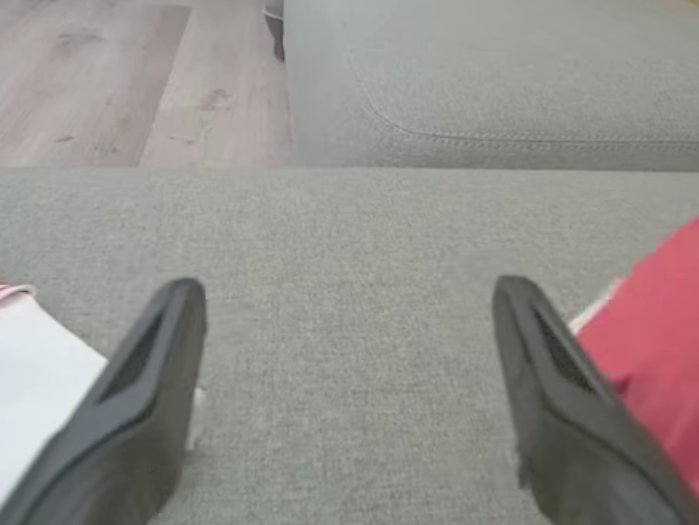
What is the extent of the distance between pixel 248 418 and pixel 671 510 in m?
0.173

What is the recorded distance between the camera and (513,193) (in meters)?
0.390

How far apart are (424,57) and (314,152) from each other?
15.1 centimetres

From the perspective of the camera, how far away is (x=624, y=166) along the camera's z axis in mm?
599

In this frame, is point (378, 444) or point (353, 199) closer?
point (378, 444)

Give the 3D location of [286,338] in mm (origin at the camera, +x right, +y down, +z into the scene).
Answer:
(-23, 27, 261)

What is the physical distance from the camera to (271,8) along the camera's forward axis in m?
1.770

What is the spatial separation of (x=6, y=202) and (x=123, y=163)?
0.931 m

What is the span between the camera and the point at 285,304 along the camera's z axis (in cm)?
27.9

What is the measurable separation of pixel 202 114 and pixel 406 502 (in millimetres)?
1359

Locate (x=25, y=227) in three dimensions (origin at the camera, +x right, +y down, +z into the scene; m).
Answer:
(-0.149, -0.016, 0.331)

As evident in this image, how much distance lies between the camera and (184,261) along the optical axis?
30.6 centimetres

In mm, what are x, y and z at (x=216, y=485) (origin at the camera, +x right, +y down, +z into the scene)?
(-37, 63, 205)

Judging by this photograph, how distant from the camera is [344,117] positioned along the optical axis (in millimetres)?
663

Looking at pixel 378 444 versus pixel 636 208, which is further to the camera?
pixel 636 208

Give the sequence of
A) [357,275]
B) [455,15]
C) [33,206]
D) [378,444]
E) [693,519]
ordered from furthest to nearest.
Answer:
[455,15] > [33,206] > [357,275] > [378,444] > [693,519]

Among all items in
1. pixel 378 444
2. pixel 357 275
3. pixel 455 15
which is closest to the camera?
pixel 378 444

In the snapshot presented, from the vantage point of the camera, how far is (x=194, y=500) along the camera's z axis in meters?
0.200

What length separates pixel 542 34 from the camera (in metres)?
0.720

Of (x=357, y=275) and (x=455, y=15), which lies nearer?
(x=357, y=275)

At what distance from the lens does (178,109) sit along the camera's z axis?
1.493 m

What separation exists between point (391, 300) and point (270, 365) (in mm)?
61

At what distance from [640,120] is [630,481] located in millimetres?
590
